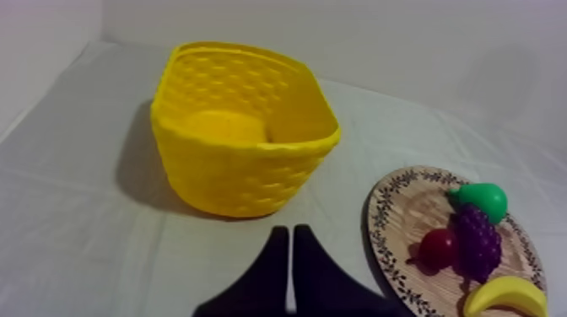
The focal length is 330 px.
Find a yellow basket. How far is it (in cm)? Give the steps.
Pixel: (236, 177)
Endpoints: (151, 110), (328, 154)
Span in pixels = sqrt((328 - 151)**2 + (154 - 110)**2) = 182 px
Actual span ~ 17.3 cm
Distance from the camera = focal length * actual span / span in pixels = 330 * 17.3 / 182 = 31.4 cm
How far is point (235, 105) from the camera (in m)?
0.495
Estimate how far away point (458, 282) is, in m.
0.348
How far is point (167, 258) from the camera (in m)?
0.293
